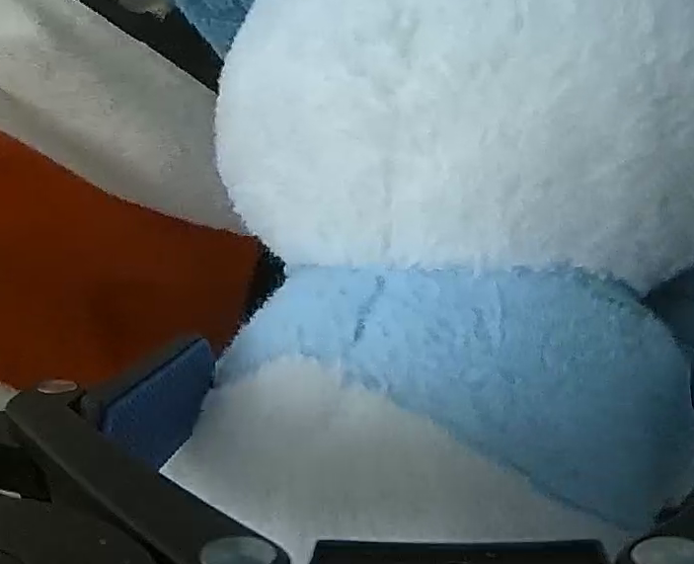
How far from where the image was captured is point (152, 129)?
0.941 feet

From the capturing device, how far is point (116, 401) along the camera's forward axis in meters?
0.106

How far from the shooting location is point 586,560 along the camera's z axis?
0.214 ft

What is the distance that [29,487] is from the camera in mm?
94

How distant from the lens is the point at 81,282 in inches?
9.41

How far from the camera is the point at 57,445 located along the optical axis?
8.7cm

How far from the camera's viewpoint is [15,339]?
210 millimetres

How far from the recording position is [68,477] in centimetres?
8.2

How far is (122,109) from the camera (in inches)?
11.10
